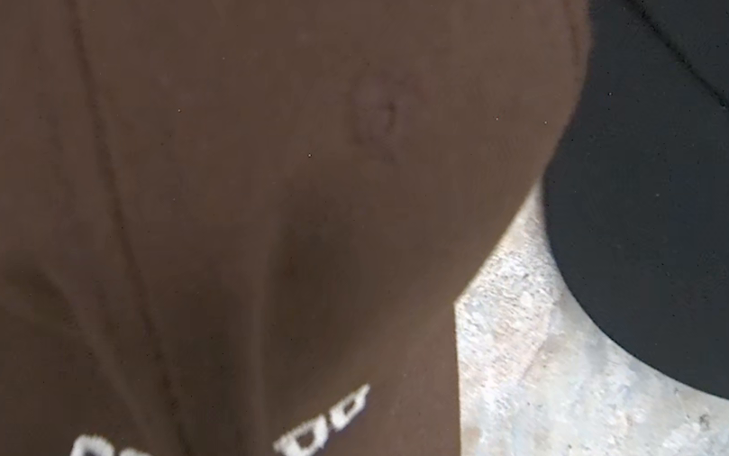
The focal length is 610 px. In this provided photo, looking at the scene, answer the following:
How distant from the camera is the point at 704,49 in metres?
0.22

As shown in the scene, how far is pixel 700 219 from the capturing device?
0.778ft

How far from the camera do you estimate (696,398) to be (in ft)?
0.90

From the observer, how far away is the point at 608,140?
0.23 metres

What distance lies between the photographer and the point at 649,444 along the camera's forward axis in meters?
0.26

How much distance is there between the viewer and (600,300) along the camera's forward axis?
0.787 ft
